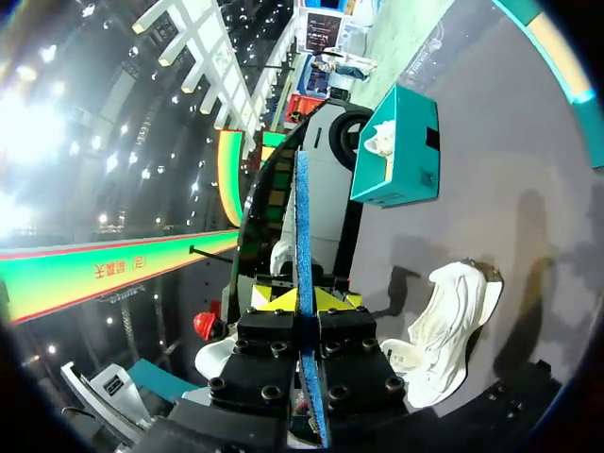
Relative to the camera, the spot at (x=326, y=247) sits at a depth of 275.4 centimetres.
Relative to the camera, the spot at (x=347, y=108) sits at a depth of 285.2 centimetres.
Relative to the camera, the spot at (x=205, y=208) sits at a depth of 688.8 centimetres.
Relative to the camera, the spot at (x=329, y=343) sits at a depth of 7.0 centimetres.
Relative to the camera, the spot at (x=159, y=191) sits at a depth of 487.9 centimetres.
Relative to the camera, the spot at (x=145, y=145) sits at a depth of 398.0 centimetres.
